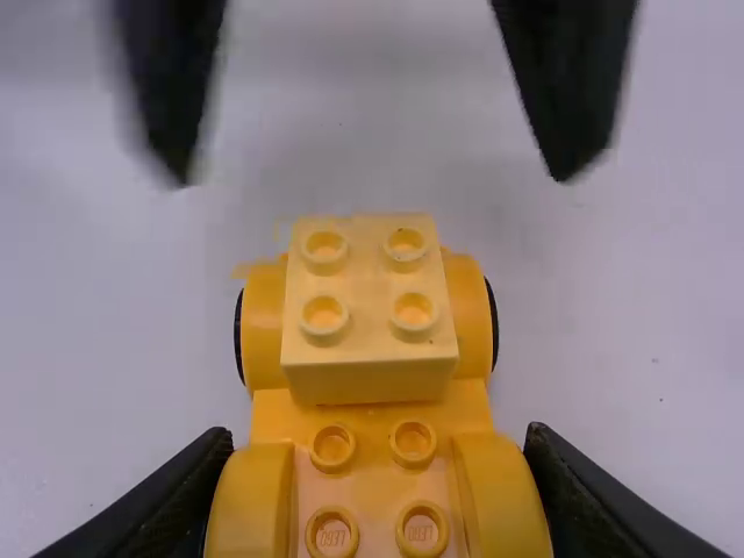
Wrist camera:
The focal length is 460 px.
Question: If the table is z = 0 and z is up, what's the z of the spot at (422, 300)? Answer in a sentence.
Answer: Relative to the table, the height of the spot at (422, 300) is 0.043m.

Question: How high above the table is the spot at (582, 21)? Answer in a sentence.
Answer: The spot at (582, 21) is 0.085m above the table.

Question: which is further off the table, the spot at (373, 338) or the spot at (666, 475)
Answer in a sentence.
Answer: The one that's higher is the spot at (373, 338).

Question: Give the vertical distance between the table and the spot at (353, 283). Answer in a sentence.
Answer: Measured up from the table, the spot at (353, 283) is at 0.041m.

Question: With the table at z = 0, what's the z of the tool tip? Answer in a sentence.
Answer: The fingertips are 0.018m off the table.

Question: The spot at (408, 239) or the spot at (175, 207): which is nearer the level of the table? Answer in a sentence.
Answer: The one that's lower is the spot at (175, 207).

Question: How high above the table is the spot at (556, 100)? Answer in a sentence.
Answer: Relative to the table, the height of the spot at (556, 100) is 0.075m.

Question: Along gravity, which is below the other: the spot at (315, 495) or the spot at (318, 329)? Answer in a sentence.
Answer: The one that's lower is the spot at (315, 495).

